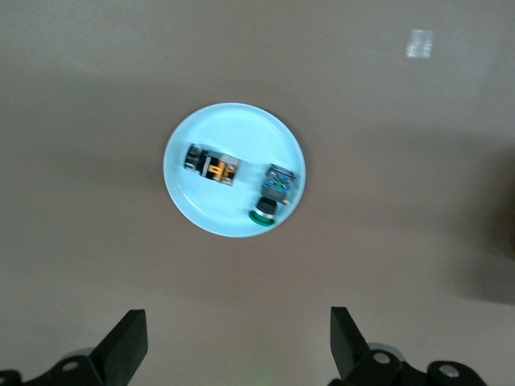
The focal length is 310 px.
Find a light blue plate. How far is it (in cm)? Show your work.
Pixel: (240, 130)
Edges: (163, 170), (305, 170)
Size in pixels = 305 - 163 = 142 px
Actual size ≈ 18.6 cm
Distance from the camera = focal length · actual size / size in pixels = 310 · 18.6 / 142 = 40.6 cm
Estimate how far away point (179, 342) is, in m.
0.551
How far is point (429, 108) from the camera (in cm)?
38.8
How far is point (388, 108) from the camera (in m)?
0.390
